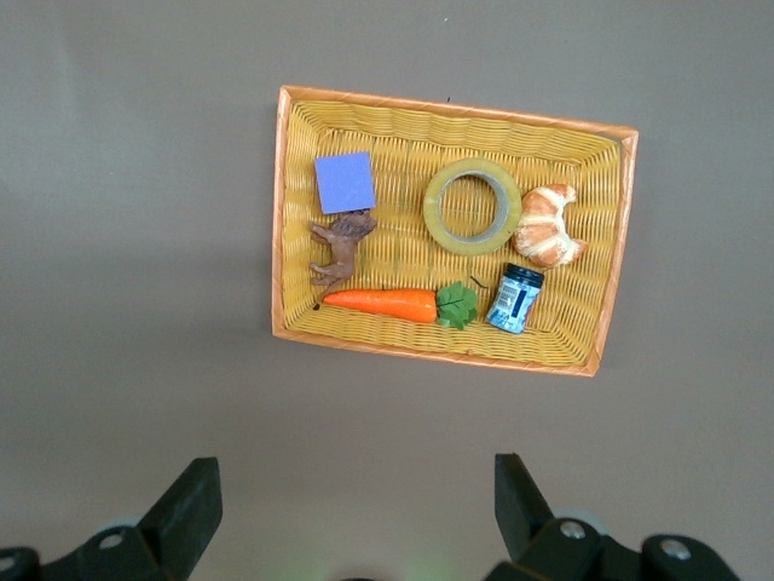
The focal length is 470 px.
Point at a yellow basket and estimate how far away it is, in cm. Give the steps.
Location: (413, 138)
Edges: (275, 211), (622, 253)
Span in the image = √((622 - 275)² + (253 - 211)²) = 350 px
True span ≈ 39.3 cm
Depth = focal length · true span / span in the image = 470 · 39.3 / 350 = 52.8 cm
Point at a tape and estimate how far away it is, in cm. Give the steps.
Location: (485, 242)
Edges: (423, 206), (520, 206)
Span in the image = 520 - 423 = 97 px
True span ≈ 11.0 cm
Depth = focal length · true span / span in the image = 470 · 11.0 / 97 = 53.3 cm
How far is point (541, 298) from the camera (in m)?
0.601
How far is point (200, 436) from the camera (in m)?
0.639
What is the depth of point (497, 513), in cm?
14.6
